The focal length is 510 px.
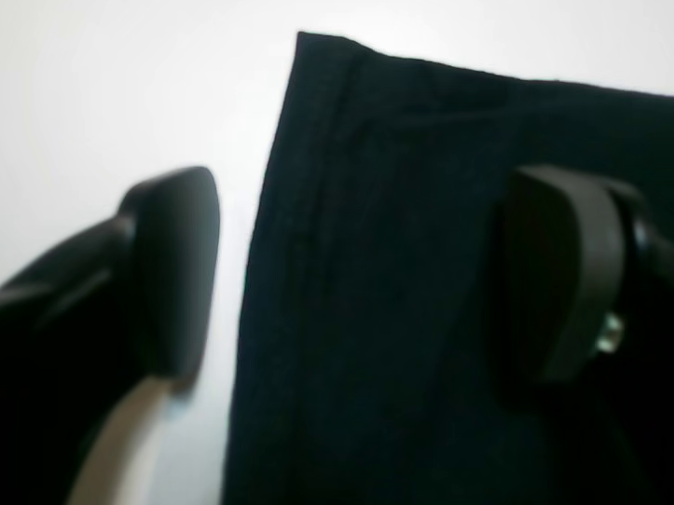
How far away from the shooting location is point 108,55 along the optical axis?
0.463 feet

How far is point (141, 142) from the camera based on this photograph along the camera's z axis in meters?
0.135

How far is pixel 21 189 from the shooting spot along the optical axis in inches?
5.22

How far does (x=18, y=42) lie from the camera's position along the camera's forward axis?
0.142m

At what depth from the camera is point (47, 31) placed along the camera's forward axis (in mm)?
142

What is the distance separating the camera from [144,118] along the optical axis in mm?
137
